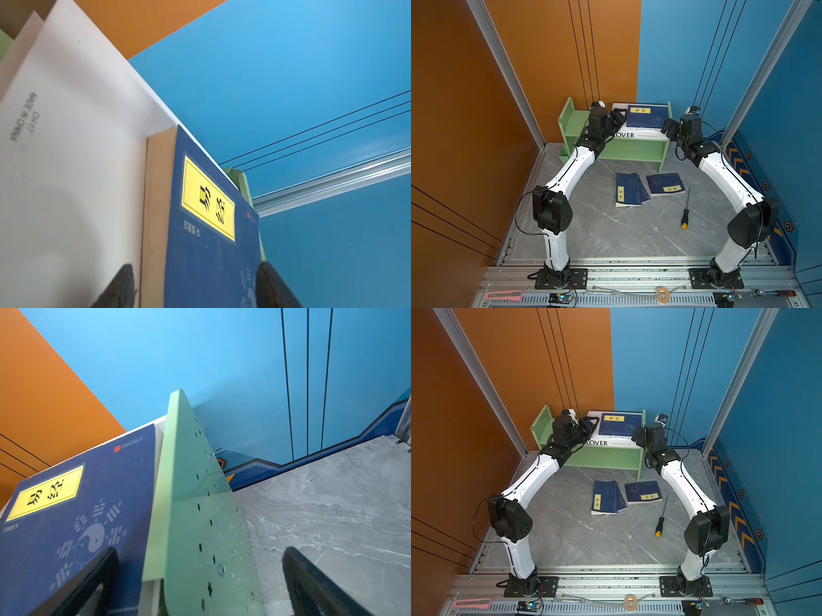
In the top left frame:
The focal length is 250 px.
What's the approach distance from the fingertips to the blue book at (x=204, y=263)? I need it in inches. 1.5
hand lined up w/ the blue book at (x=204, y=263) to within 0.8 inches? No.
